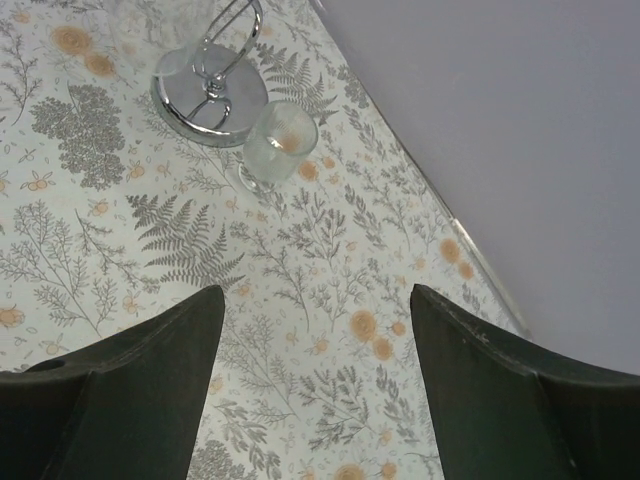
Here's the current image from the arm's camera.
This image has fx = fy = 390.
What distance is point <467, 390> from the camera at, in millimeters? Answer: 94 mm from the camera.
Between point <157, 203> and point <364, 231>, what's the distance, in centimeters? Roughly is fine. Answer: 27 cm
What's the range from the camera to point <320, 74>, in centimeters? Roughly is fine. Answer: Its depth is about 61 cm.
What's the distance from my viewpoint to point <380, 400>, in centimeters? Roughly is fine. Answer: Its depth is about 49 cm.
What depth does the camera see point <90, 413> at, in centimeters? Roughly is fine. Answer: 6 cm or so.
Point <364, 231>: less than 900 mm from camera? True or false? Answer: True
